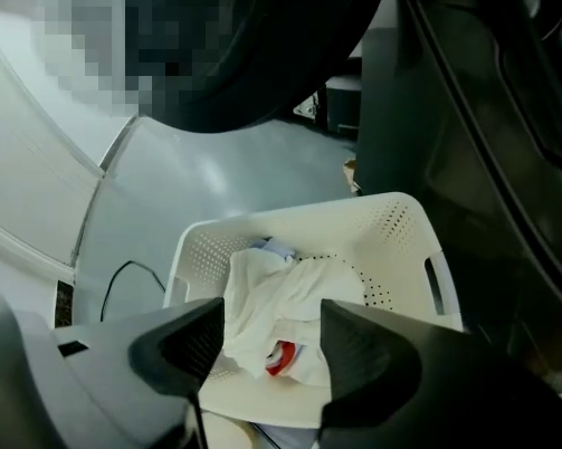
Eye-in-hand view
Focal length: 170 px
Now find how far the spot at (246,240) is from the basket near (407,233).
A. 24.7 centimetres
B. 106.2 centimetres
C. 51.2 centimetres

A. 24.7 centimetres

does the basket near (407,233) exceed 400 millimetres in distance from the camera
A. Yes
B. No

B. No

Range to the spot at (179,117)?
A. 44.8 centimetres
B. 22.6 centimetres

B. 22.6 centimetres

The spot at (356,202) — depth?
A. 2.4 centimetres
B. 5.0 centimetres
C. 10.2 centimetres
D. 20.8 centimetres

D. 20.8 centimetres

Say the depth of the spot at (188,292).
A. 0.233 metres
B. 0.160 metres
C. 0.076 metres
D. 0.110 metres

A. 0.233 metres

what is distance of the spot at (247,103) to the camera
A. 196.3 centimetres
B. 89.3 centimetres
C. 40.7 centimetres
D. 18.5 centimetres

D. 18.5 centimetres

